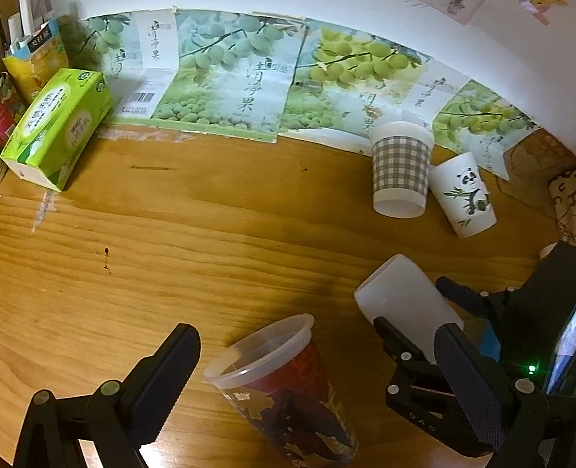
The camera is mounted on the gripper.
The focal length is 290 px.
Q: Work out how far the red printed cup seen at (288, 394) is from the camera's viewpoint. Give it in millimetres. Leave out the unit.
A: 148
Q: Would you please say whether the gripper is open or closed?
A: The gripper is open, with its two black fingers spread apart.
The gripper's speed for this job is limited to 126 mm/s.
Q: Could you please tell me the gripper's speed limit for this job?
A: 126 mm/s
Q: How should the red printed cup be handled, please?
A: Grip it gently around its sides so that it isn't crushed or knocked over.
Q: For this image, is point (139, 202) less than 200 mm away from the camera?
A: no
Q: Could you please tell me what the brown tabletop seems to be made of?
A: It seems to be made of wood.
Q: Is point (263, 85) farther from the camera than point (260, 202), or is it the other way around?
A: point (263, 85)
